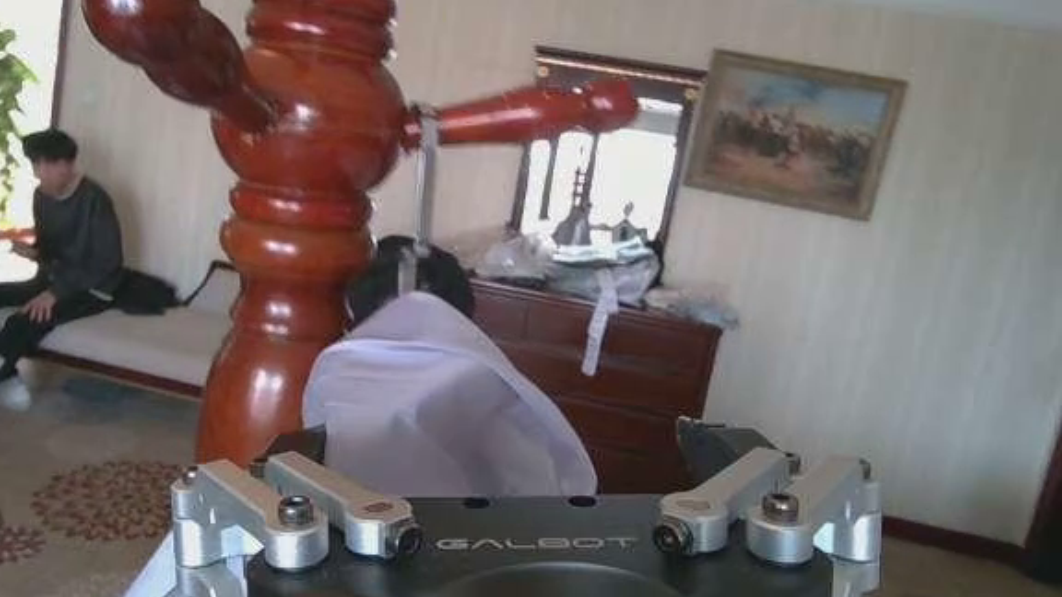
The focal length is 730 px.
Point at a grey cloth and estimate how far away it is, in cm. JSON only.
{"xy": [80, 249], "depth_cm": 323.4}
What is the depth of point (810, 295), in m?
3.29
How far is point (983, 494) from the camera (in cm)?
326.9
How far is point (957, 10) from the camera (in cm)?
306.1
